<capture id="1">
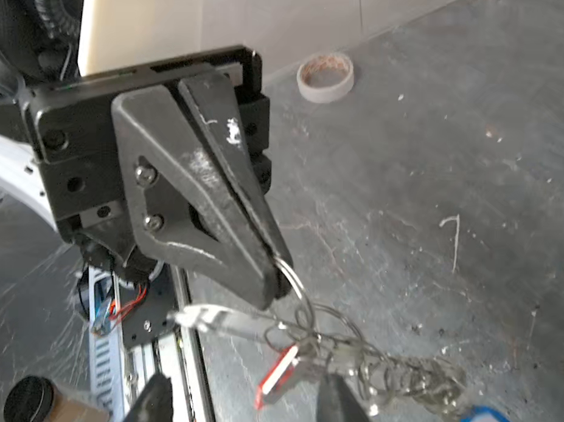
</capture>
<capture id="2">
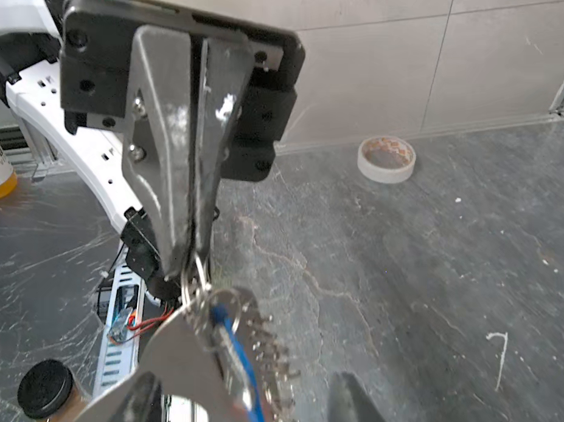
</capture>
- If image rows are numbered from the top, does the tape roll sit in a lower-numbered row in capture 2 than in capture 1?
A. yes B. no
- B.
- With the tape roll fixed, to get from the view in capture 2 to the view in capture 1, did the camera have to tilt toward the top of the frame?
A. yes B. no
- B.
